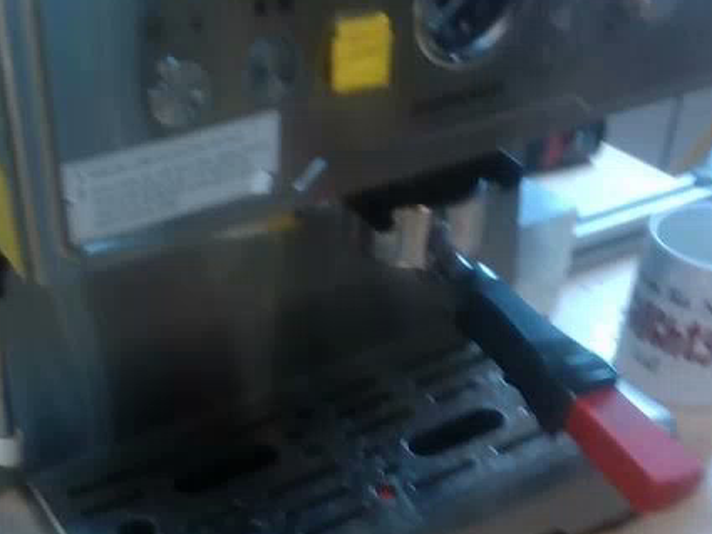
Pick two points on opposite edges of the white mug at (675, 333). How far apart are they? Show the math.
Actual size ≈ 11.3 cm
Endpoints: (675, 211), (675, 405)
Size in the image = 405 - 211 = 194 px
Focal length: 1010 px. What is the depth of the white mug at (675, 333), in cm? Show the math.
Distance = focal length * actual size / size in the image = 1010 * 11.3 / 194 = 58.8 cm
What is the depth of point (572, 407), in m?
0.37
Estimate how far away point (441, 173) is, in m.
0.42
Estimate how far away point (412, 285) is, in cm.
54.4
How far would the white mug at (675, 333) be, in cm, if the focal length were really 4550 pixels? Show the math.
Distance = focal length * actual size / size in the image = 4550 * 11.3 / 194 = 265.0 cm
